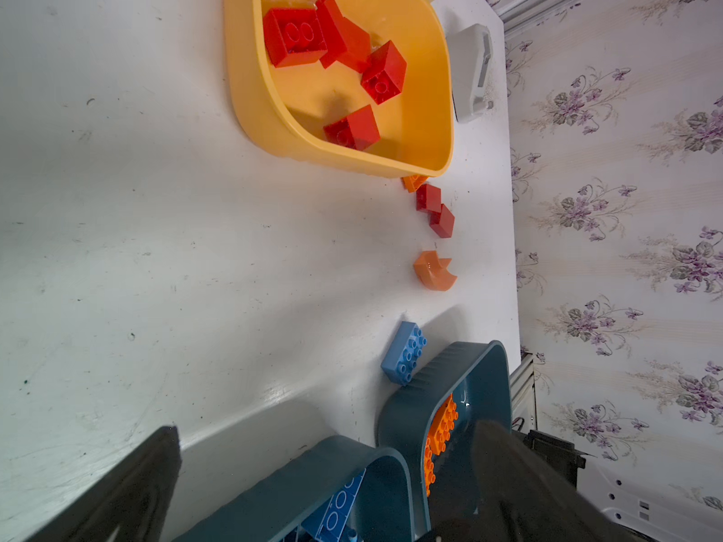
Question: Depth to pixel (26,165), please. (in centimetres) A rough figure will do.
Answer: Roughly 14 cm.

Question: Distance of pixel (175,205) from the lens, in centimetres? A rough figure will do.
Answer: It's 19 cm away.

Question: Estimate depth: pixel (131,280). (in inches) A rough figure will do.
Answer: About 7 in.

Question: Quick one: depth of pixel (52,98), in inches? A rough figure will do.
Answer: Maybe 6 in.

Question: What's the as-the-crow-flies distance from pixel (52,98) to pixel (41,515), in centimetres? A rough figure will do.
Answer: It's about 21 cm.

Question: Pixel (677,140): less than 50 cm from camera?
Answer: no

